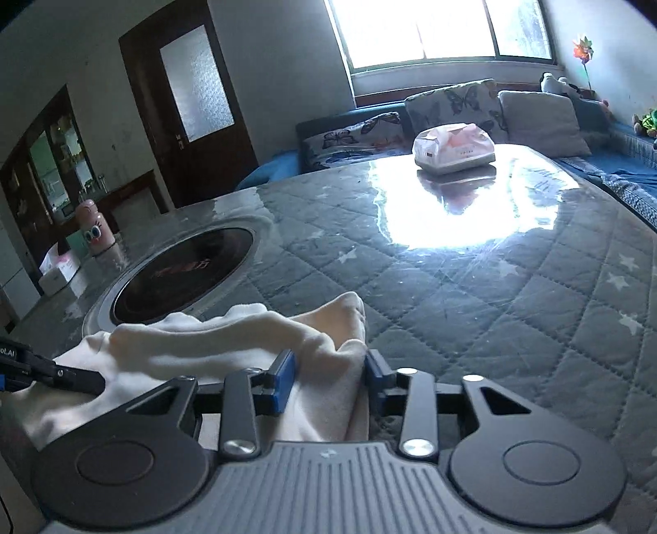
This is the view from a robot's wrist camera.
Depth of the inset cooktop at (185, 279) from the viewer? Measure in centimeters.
34.8 cm
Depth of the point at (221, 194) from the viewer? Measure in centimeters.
238.3 cm
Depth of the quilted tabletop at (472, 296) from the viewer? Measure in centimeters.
19.7 cm
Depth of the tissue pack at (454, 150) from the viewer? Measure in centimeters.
40.0 cm
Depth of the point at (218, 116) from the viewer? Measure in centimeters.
214.0 cm
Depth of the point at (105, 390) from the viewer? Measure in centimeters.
17.3 cm
